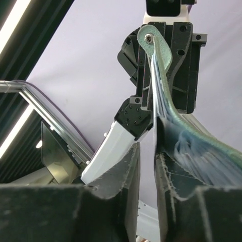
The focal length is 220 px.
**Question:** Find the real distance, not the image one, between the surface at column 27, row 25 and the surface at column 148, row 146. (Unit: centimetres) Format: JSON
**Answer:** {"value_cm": 203.3}

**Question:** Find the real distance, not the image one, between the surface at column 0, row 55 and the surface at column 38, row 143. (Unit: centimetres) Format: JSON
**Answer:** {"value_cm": 238.0}

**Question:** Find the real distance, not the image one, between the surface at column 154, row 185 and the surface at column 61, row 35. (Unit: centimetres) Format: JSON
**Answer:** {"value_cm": 64.4}

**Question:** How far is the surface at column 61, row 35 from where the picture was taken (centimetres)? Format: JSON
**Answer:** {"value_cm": 83.0}

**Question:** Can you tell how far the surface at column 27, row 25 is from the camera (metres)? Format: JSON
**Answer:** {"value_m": 2.228}

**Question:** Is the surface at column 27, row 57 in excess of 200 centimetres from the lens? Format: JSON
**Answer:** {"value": true}

